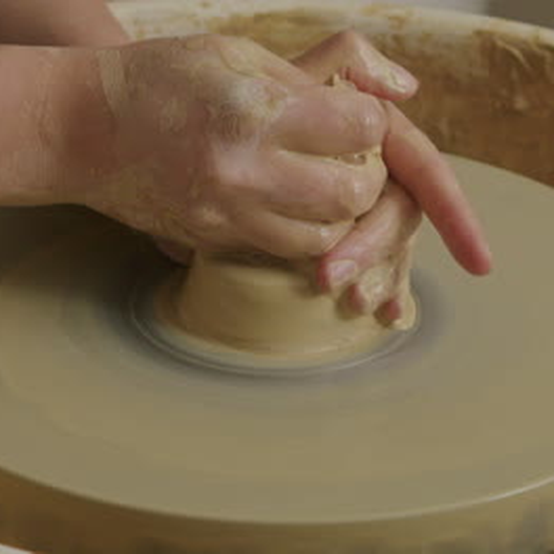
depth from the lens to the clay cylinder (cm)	79
